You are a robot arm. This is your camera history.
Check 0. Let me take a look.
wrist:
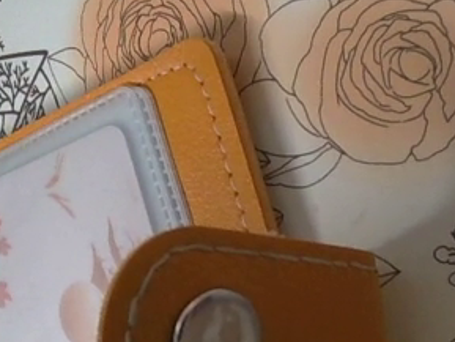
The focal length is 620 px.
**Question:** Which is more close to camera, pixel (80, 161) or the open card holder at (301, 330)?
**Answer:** The open card holder at (301, 330).

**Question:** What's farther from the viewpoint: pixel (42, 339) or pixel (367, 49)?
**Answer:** Pixel (42, 339).

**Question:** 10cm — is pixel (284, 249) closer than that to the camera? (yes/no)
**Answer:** Yes.

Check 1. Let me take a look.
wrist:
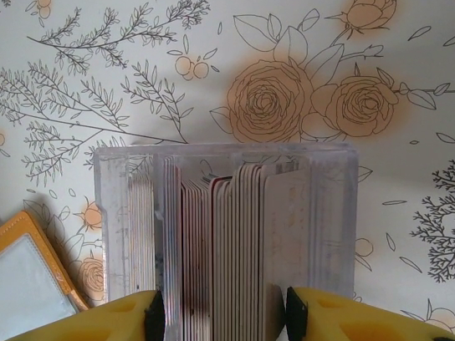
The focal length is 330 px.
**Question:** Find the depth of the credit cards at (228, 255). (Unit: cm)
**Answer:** Approximately 8.9cm.

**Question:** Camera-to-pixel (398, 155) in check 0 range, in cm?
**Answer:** Approximately 8.6cm.

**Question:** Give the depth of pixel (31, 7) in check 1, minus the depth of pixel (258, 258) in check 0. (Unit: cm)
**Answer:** 13.3cm.

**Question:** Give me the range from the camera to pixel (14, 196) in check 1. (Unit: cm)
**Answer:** Approximately 21.3cm.

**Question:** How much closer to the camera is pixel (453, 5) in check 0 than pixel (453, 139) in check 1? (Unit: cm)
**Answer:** 4.9cm.

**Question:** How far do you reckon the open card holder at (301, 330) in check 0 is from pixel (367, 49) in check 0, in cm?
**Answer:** Approximately 4.2cm.

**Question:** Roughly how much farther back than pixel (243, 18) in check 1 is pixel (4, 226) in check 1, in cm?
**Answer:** Approximately 4.2cm.

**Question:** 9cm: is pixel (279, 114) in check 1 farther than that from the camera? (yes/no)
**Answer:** Yes.

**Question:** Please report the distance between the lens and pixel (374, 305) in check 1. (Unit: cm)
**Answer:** Approximately 14.2cm.

